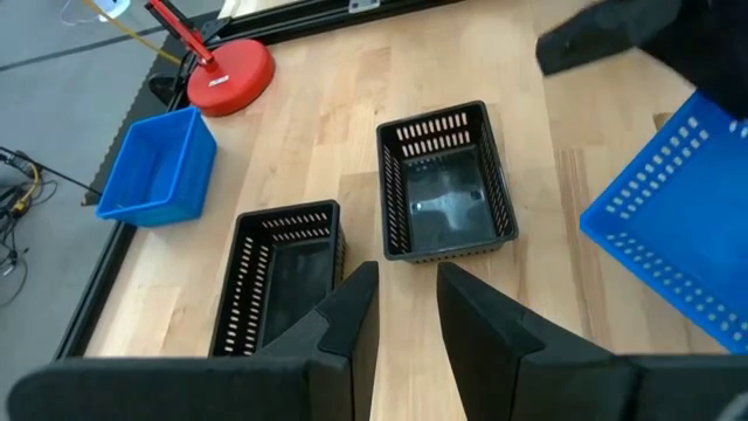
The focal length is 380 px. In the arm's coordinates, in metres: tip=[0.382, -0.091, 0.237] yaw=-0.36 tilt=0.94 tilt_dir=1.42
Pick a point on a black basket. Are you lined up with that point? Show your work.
Black basket: pixel (448, 212)
Spot straight below the gripper: (471, 388)
Offset right in the picture: about -0.003 m
Offset up in the picture: about 0.164 m
Picture right, in the arm's axes = (cos(yaw), sin(yaw)) = (cos(-0.36), sin(-0.36)) = (0.936, -0.352)
Picture up, in the arm's axes = (-sin(yaw), cos(yaw)) = (0.352, 0.936)
Move = offset right * picture right + offset up * picture up = -0.003 * (0.936, -0.352) + 0.164 * (0.352, 0.936) = (0.055, 0.155) m
Goal = tip + move = (0.382, -0.091) + (0.055, 0.155) = (0.437, 0.064) m
Distance to move = sqrt(0.055^2 + 0.155^2) = 0.164 m
Lined up (within 0.02 m)? 0.164 >= 0.02, so no
